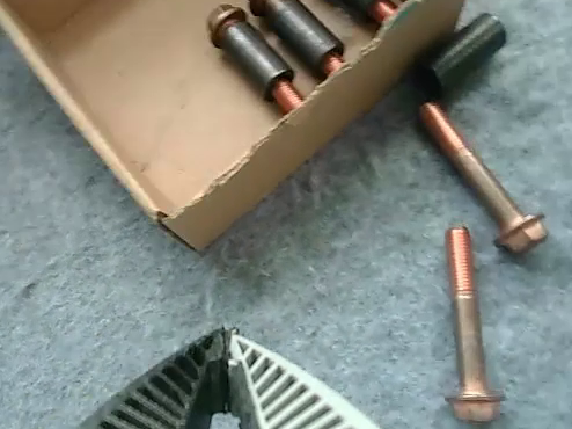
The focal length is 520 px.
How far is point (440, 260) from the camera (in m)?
0.213
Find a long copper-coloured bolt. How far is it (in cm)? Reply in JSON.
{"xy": [464, 320], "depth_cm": 19.8}
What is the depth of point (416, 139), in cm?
22.6
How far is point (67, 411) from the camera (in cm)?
23.1
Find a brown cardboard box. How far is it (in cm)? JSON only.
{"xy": [271, 158], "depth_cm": 20.1}
